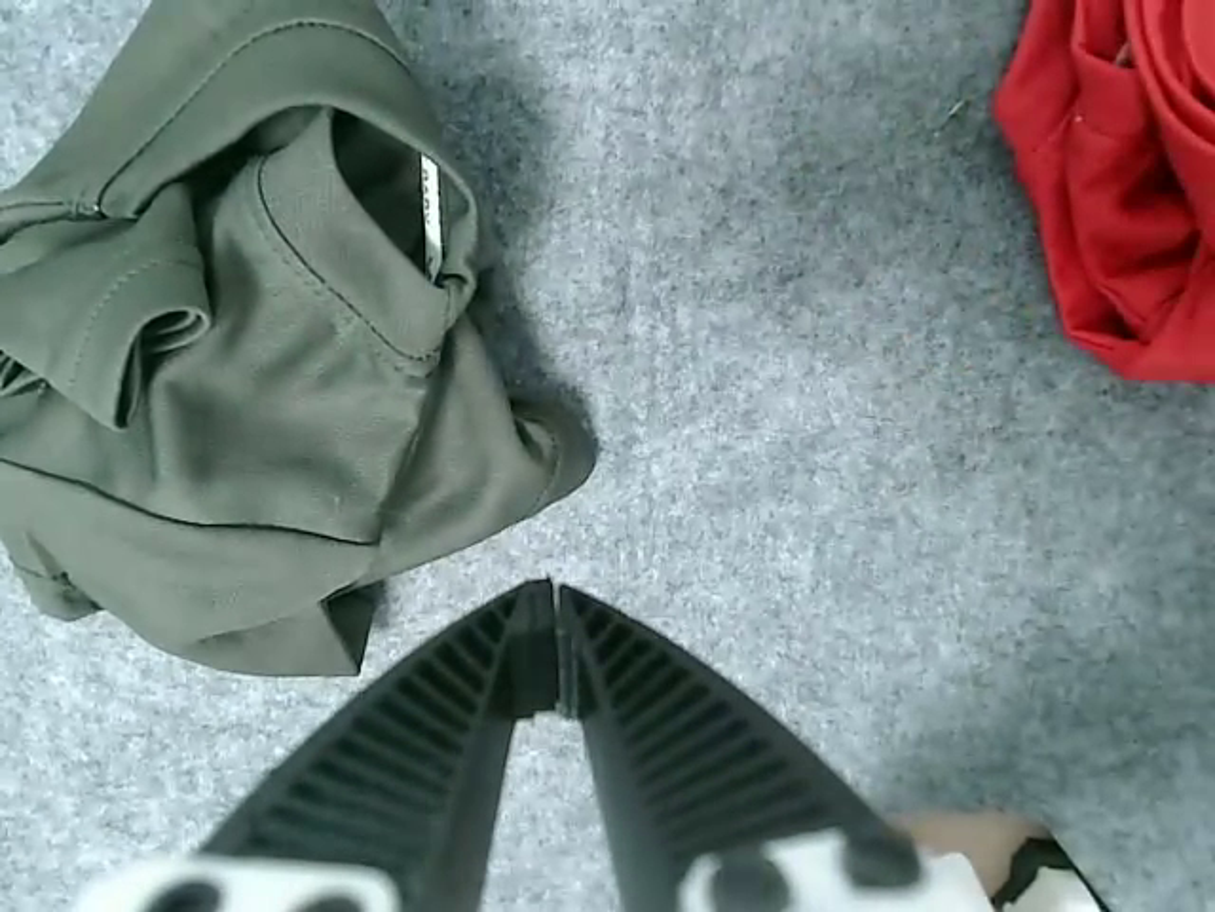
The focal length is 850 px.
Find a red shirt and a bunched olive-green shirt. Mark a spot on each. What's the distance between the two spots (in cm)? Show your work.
Red shirt: at (1111, 190), depth ≈ 18.3 cm
Bunched olive-green shirt: at (249, 361), depth ≈ 18.7 cm
Difference in the image plane ≈ 18.8 cm
Depth difference = 18.7 - 18.3 = 0.4 cm
Straight-line distance = √(difference in the image plane² + depth difference²) = √(18.8² + 0.4²) = 18.8 cm
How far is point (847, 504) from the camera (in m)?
0.231
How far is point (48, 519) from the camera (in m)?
0.209
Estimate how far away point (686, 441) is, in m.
0.232
